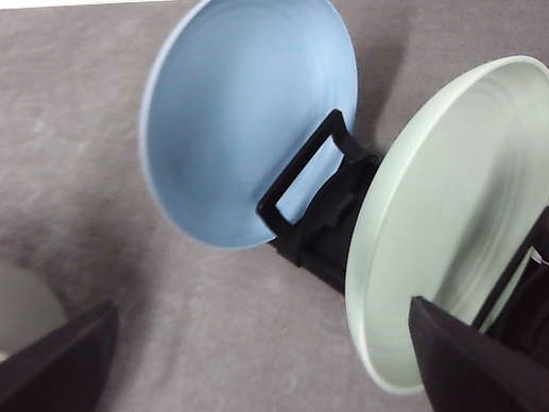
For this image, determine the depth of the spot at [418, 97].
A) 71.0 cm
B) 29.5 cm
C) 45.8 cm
C
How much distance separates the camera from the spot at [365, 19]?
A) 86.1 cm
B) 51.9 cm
B
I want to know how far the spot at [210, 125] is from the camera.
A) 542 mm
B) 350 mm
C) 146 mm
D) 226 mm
B
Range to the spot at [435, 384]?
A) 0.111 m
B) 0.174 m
A
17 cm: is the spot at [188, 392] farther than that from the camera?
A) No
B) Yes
B
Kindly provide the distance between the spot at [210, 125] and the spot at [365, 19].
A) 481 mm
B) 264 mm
B
